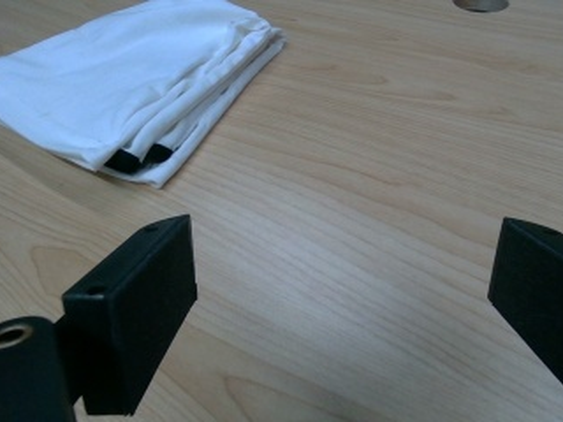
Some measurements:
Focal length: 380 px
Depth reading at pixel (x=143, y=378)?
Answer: 7.5 centimetres.
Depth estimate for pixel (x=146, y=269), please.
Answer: 7.7 centimetres.
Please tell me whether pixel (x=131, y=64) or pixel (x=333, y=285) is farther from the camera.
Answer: Pixel (x=131, y=64).
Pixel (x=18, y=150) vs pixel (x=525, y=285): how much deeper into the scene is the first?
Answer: 17.8 centimetres.
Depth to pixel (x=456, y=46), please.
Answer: 29.4 centimetres.
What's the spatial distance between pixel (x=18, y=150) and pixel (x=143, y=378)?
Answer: 24.8 centimetres.
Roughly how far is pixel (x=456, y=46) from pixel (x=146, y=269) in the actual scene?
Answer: 30.9 centimetres.
